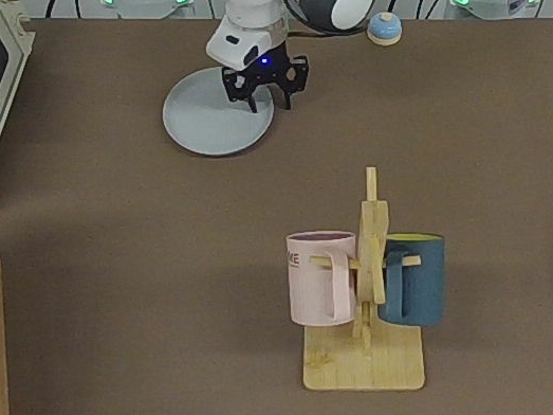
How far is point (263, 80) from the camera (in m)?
1.059
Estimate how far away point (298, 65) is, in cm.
105.5
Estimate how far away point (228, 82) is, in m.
1.045
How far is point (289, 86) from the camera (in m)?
1.093
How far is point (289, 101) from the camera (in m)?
1.118
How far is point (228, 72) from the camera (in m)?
1.043
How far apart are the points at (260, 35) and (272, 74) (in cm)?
11.7
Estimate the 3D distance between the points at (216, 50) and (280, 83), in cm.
15.6
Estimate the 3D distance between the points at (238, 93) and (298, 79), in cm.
10.2
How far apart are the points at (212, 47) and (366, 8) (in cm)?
23.3
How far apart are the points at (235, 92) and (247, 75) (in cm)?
4.1
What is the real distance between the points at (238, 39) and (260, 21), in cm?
4.4
